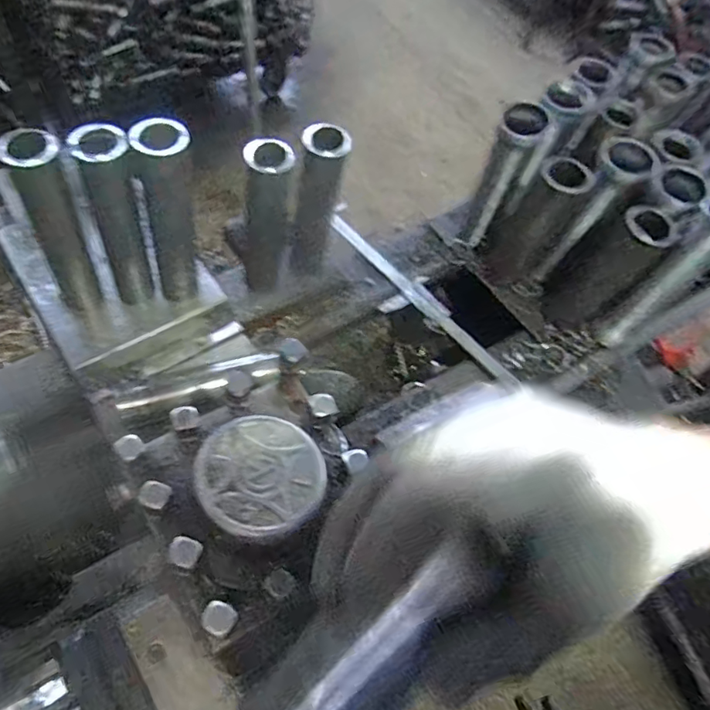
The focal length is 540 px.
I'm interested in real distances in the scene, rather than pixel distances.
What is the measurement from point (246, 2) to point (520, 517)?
2.134 m

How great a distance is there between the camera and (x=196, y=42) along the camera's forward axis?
1.897 metres

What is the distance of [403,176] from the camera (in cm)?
219.7

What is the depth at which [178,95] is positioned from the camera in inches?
77.68

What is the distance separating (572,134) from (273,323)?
395 mm

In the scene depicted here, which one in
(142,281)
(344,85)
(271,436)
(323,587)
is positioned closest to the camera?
(323,587)

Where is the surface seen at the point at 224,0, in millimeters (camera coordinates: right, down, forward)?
(-450, -1140, 1850)

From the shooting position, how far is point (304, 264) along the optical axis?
0.707 meters

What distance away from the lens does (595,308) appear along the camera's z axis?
2.415ft

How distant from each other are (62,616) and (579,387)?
2.148ft

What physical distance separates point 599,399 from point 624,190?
277 millimetres

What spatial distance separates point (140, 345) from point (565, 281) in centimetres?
53.9

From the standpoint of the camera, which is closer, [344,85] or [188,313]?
[188,313]

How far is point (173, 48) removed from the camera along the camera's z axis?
1.856 metres

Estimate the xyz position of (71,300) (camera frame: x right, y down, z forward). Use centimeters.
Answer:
(-30.6, -5.6, 54.3)

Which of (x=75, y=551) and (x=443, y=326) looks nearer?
(x=75, y=551)

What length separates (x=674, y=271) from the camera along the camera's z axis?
678 millimetres

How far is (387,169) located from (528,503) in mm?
2141

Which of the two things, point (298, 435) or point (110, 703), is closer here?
point (298, 435)

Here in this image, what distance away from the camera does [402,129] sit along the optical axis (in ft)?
7.503

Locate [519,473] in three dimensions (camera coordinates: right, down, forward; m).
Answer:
(0.051, 0.040, 0.182)

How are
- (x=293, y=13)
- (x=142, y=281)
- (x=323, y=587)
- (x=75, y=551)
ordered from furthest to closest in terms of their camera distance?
(x=293, y=13), (x=142, y=281), (x=75, y=551), (x=323, y=587)

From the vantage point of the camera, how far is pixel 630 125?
2.349 ft
